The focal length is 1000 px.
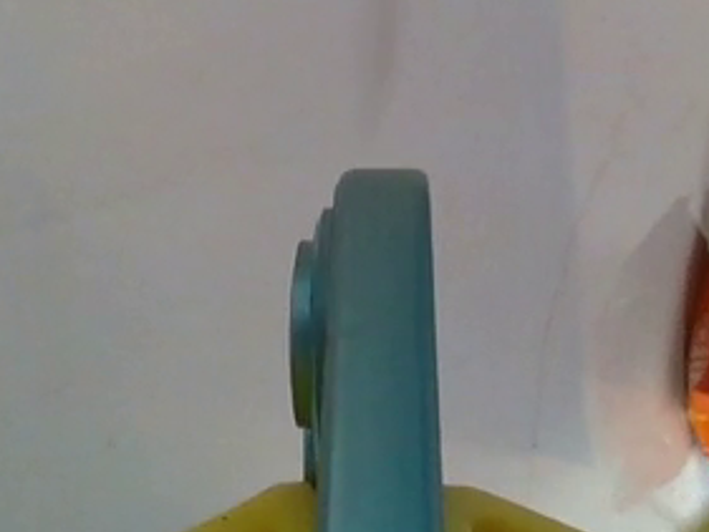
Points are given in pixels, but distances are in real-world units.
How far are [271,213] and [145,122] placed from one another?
4.2cm

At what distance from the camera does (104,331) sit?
0.581ft

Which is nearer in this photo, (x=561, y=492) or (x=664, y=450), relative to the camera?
(x=561, y=492)

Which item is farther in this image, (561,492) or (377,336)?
(561,492)

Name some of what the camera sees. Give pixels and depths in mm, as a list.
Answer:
- grey-blue case [377,326]: 83 mm

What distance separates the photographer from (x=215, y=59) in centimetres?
19.8

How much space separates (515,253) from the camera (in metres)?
0.33

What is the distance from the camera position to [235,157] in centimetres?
20.5

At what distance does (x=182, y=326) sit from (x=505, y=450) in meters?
0.16

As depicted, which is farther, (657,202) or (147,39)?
(657,202)

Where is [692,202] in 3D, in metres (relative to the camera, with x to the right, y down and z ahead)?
(0.175, -0.033, 0.512)

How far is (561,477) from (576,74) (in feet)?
0.49

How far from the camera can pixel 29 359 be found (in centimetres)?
16.4

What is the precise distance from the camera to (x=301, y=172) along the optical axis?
0.737ft

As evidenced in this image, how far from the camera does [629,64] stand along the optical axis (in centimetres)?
41.9

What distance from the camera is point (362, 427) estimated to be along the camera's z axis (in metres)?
0.08

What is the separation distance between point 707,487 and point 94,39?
0.47 meters

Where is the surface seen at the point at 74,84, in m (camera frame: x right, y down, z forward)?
(-0.048, -0.031, 0.168)
